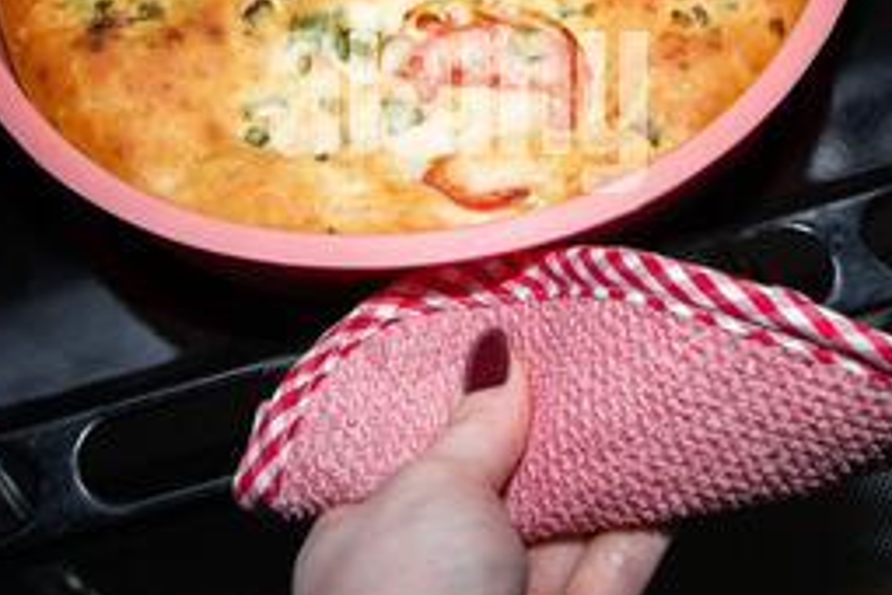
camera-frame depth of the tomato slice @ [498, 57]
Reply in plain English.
It's about 25 inches away.

